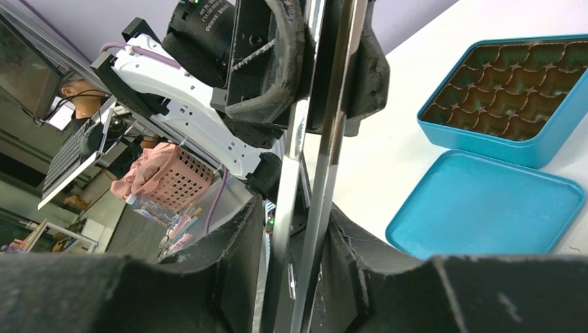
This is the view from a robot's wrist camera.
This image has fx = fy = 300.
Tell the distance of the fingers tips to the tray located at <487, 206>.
The distance from the fingertips to the tray located at <487, 206> is 0.37m.
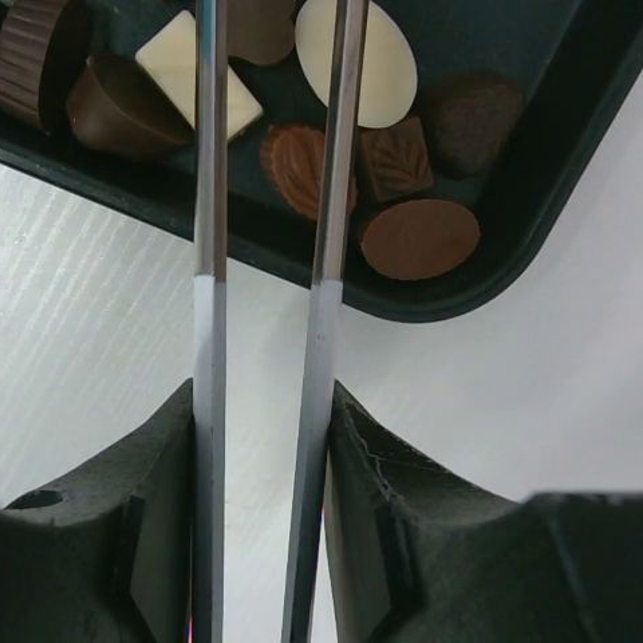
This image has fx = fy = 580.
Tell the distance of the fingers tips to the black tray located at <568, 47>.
The distance from the fingertips to the black tray located at <568, 47> is 0.14m.
